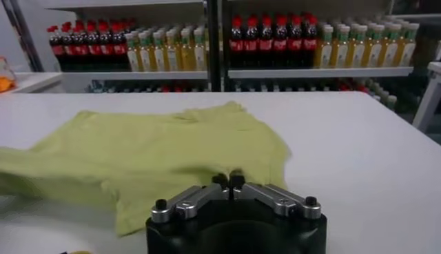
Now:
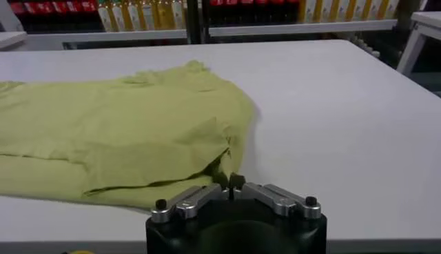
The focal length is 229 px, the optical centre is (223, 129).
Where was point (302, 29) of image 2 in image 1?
[318, 73]
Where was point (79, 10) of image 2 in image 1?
[111, 53]
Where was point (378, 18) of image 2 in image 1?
[394, 65]
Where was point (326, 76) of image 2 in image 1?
[347, 133]
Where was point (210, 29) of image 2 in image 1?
[229, 71]
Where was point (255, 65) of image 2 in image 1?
[276, 117]
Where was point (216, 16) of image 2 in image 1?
[236, 60]
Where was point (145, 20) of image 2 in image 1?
[169, 62]
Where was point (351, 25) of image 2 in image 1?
[366, 71]
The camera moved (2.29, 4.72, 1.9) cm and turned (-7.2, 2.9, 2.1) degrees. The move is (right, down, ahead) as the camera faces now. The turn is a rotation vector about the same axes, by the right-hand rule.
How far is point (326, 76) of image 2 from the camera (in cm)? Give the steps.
In image 1: (347, 133)
Lens distortion: small
Corrected for the turn = (347, 133) rotated by (7.2, -2.9, -2.1) degrees = (333, 100)
Disparity in y = 100 - 76 = 24 px
Pixels from centre = 100 - 129 = -29 px
Depth = (focal length * move down - pixels from centre * move ahead) / disparity = (229 * 4.72 - (-29) * 1.9) / 24 = (1080.88 - (-55.1)) / 24 = 1135.98 / 24 = 47.3 cm
